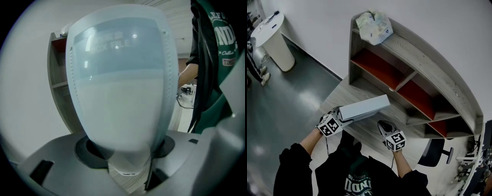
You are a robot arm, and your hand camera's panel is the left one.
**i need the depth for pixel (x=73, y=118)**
It's roughly 11.2 inches from the lens.

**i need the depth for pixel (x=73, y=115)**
It's roughly 11.6 inches from the lens.

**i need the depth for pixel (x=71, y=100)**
It's roughly 11.3 inches from the lens.

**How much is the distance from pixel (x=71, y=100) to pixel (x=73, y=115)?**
About 3.8 inches.

